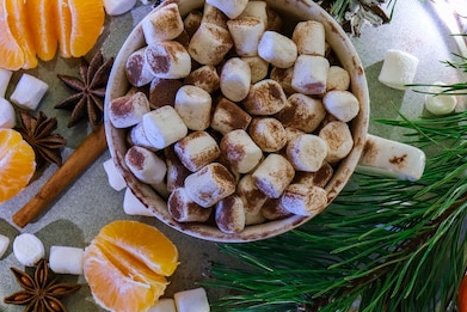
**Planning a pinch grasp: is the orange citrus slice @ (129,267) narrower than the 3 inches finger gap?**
Yes.

